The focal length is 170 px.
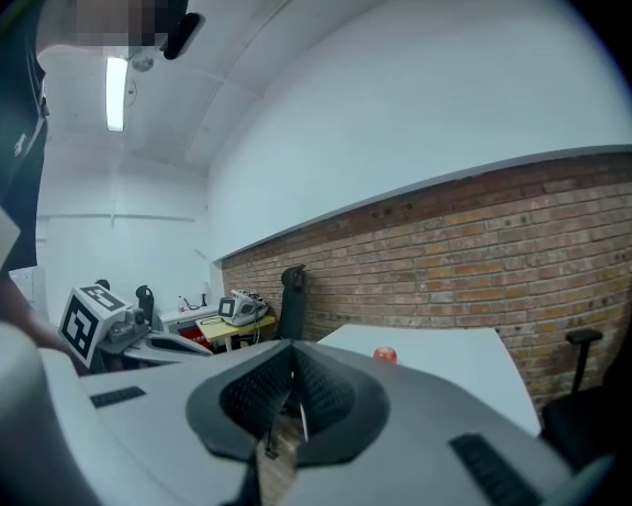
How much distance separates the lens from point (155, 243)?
1583mm

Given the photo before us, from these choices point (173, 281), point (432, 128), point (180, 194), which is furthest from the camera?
point (180, 194)

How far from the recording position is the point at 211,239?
6.921 feet

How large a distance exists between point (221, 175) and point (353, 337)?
93.00 inches

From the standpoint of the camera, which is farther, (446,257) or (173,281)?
(173,281)

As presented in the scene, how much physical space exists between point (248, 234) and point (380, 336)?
130.3 centimetres

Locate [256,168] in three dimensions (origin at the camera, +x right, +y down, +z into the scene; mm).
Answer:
(-529, -774, 1369)

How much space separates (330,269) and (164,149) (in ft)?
8.989

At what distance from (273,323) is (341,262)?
0.861m

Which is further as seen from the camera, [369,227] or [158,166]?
[158,166]

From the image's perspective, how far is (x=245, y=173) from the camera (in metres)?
1.500

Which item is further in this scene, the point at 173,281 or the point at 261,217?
the point at 173,281

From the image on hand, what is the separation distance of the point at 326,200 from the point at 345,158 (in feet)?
0.821

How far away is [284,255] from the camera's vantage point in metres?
1.339

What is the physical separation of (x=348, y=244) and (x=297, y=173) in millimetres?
570

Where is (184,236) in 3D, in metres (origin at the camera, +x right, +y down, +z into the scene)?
(-1.819, -0.253, 1.926)

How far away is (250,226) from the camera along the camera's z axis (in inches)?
55.76

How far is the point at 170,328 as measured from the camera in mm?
1285

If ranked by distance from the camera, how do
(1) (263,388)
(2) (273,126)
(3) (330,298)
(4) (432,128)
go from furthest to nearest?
1. (2) (273,126)
2. (3) (330,298)
3. (4) (432,128)
4. (1) (263,388)

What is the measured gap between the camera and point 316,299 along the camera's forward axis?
1126 mm

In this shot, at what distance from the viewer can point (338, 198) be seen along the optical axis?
34.29 inches

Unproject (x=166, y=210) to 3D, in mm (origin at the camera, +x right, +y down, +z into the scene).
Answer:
(-2025, -620, 1743)

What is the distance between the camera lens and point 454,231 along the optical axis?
64.3 cm
